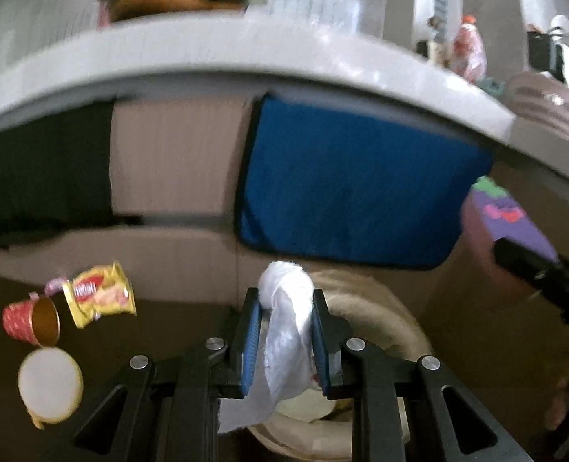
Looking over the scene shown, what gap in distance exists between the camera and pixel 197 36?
157 mm

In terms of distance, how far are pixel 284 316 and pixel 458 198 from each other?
13.74 inches

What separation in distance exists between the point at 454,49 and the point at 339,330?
69.6 centimetres

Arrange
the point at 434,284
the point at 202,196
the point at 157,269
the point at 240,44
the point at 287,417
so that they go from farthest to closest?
the point at 434,284
the point at 157,269
the point at 202,196
the point at 287,417
the point at 240,44

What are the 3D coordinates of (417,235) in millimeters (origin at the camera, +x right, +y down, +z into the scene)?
(196, 7, 334)

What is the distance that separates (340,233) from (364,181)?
0.238ft

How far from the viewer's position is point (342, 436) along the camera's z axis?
177 mm

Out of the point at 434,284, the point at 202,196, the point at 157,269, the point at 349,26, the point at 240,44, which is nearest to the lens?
the point at 240,44

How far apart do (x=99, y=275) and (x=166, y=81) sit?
0.258m

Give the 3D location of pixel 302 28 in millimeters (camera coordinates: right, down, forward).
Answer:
(16, -177, 166)

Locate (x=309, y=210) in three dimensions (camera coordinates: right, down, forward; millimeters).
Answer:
(28, -23, 283)

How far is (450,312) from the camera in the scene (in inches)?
16.56

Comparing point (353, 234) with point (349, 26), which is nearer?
point (353, 234)

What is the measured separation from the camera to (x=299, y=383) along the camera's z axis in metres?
0.095

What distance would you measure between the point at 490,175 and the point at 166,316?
0.551 m

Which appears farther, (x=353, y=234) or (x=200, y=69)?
(x=353, y=234)

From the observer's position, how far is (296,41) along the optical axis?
0.174 m

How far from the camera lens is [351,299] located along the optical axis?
0.347 metres

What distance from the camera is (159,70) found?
0.170m

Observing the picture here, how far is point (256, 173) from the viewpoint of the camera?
24.9 centimetres

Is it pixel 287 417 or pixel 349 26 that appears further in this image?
pixel 349 26

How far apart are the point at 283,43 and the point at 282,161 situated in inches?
4.65

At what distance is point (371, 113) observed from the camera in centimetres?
24.9
